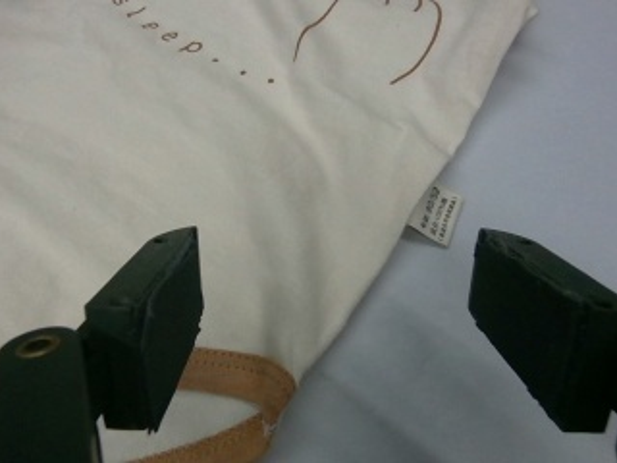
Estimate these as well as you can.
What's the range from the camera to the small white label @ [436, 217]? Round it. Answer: I'd say 0.14 metres.
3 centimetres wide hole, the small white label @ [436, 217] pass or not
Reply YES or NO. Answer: YES
